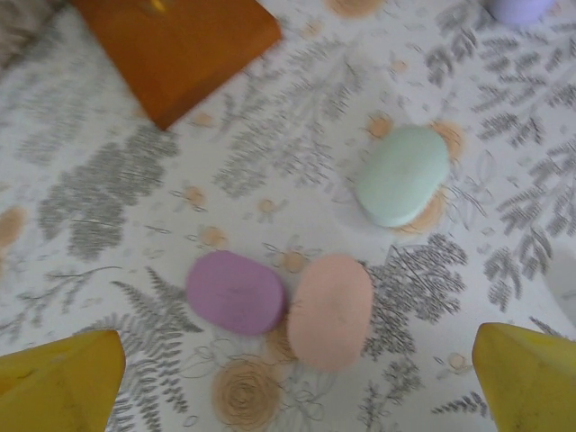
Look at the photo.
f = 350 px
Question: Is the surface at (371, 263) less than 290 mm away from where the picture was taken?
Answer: yes

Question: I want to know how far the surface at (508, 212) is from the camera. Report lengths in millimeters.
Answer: 195 mm

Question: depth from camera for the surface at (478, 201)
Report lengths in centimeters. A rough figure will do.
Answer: 20 cm

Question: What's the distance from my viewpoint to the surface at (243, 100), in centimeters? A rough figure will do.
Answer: 26 cm

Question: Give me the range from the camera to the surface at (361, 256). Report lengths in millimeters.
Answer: 208 mm

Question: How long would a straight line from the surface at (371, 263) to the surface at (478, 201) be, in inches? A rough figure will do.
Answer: 3 in

